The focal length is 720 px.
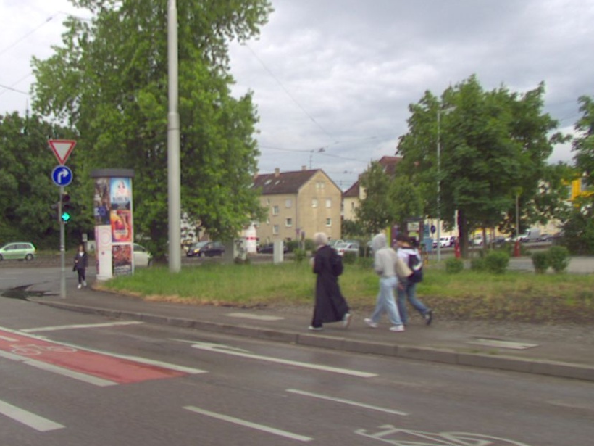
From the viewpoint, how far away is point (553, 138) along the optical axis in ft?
165

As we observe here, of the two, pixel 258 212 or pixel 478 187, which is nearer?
pixel 478 187

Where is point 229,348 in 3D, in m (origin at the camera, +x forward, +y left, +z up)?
(11.36, 1.09, -1.93)

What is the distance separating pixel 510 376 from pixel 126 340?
6501 millimetres

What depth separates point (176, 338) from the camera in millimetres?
13239

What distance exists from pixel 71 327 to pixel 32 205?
55384 mm

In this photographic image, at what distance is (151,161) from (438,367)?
2262 centimetres

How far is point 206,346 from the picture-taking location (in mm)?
11696

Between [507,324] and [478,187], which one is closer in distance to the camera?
[507,324]

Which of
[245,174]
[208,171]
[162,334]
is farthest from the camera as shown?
[245,174]

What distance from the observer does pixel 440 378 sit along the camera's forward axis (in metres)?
9.28

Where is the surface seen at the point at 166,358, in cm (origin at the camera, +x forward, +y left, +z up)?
(1036, 192, -193)

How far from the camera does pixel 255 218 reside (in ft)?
111

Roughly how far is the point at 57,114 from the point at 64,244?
3986 centimetres

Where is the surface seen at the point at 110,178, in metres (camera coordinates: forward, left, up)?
(24.85, 6.58, 1.55)

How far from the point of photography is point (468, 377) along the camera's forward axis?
9092 mm

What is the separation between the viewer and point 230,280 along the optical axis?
22812 millimetres

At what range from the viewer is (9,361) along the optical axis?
9.73 meters

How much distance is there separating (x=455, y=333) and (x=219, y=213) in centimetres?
1797

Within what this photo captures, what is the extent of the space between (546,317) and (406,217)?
26506mm

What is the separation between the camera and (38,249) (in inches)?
2618

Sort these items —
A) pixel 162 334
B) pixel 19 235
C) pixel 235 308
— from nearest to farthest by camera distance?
1. pixel 162 334
2. pixel 235 308
3. pixel 19 235

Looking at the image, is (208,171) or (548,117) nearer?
(208,171)
